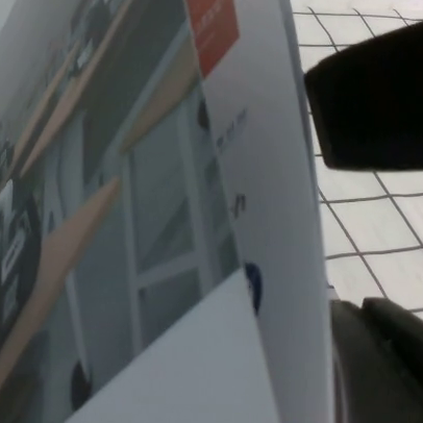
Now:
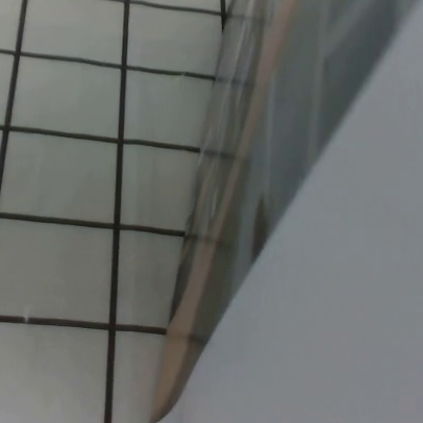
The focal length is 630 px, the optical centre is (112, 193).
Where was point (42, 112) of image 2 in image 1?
out of view
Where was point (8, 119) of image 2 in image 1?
out of view
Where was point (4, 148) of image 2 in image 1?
out of view
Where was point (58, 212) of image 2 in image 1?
out of view
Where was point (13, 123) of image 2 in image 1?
out of view
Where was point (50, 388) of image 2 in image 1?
out of view
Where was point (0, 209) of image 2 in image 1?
out of view
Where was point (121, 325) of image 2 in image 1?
out of view
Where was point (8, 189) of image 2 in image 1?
out of view
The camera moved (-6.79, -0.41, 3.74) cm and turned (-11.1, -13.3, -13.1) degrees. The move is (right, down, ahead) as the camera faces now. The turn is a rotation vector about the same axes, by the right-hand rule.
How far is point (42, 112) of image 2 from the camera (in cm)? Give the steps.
In image 1: out of view, so can't triangulate
Depth ≈ 27.5 cm
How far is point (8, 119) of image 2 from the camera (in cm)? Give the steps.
In image 1: out of view, so can't triangulate
Depth ≈ 27.1 cm
